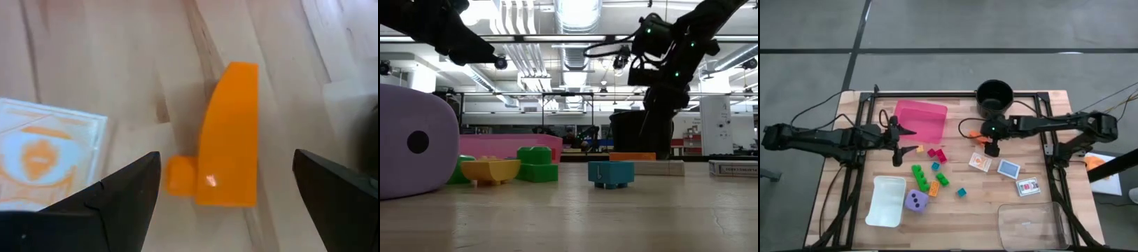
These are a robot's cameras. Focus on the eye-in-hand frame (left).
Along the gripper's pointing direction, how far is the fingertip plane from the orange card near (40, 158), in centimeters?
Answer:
2.8
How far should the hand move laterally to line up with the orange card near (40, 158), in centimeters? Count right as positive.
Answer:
-11.6
